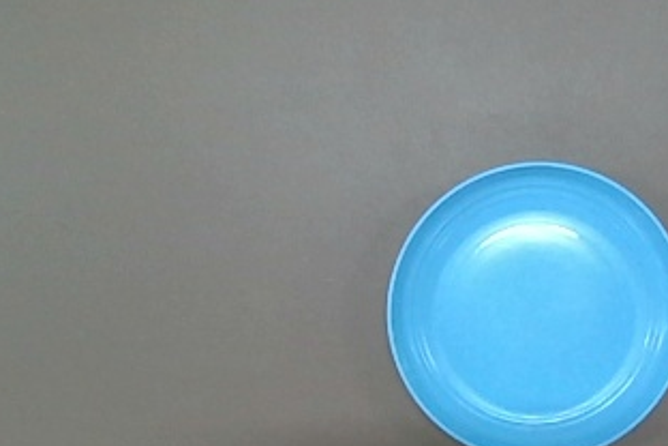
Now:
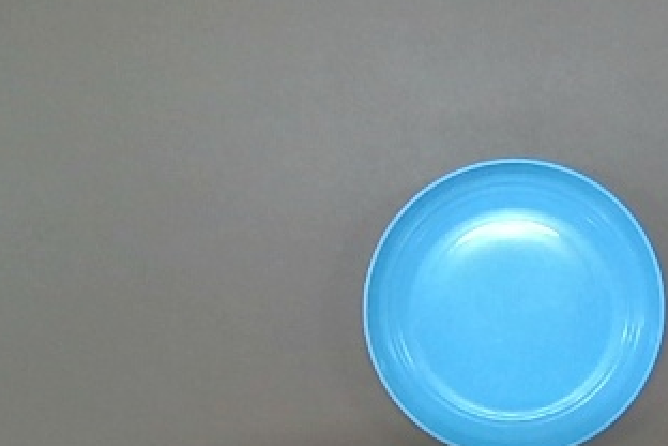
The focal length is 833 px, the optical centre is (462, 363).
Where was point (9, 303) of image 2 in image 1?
[31, 291]
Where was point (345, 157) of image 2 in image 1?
[373, 155]
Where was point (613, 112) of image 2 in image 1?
[642, 118]
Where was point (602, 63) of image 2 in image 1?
[633, 69]
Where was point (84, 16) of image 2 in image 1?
[115, 5]
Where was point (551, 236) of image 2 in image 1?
[577, 241]
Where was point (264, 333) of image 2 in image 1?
[286, 329]
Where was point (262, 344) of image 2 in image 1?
[283, 339]
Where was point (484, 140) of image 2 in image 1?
[513, 142]
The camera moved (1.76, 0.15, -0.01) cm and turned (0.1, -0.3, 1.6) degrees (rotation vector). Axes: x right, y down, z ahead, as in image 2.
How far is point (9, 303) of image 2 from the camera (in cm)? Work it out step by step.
Same point in image 1: (31, 291)
Lens distortion: small
Corrected for the turn = (31, 291) rotated by (-0.1, 0.3, -1.6) degrees = (35, 305)
Shift in x = 35 - 9 = 26 px
Pixels from centre = 35 - 462 = -427 px
Depth = (focal length * move right - pixels from centre * move ahead) / shift = (833 * 1.76 - (-427) * (-0.01)) / 26 = (1466.08 - 4.27) / 26 = 1461.81 / 26 = 56.2 cm
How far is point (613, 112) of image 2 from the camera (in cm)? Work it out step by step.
Same point in image 1: (642, 118)
Lens distortion: small
Corrected for the turn = (642, 118) rotated by (-0.1, 0.3, -1.6) degrees = (640, 114)
Shift in x = 640 - 613 = 27 px
Pixels from centre = 640 - 462 = 178 px
Depth = (focal length * move right - pixels from centre * move ahead) / shift = (833 * 1.76 - 178 * (-0.01)) / 27 = (1466.08 - (-1.78)) / 27 = 1467.86 / 27 = 54.4 cm
